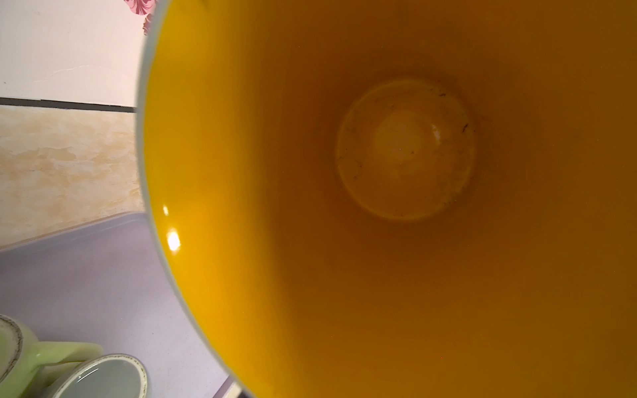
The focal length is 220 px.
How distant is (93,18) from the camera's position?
375 millimetres

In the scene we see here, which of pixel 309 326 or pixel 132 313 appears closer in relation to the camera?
pixel 309 326

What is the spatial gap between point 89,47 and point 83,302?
412mm

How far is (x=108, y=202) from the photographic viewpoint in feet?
1.095

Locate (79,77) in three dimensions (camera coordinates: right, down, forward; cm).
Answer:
(-44.5, -19.5, 40.9)

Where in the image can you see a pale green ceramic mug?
[66,353]

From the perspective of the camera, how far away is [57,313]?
0.759 feet

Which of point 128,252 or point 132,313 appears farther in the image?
point 128,252

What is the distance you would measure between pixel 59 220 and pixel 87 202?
0.038 meters

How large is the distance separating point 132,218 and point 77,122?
20.0 cm

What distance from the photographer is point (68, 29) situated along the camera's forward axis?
1.188 ft

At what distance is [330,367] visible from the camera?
0.201 ft

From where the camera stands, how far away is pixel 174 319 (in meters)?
0.293

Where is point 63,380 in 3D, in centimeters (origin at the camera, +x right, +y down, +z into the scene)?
(-17.5, 12.1, 15.1)

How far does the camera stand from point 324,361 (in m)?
0.063

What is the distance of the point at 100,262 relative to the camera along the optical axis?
0.280 m

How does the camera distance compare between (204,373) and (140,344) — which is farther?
(204,373)

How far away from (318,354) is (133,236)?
0.378m
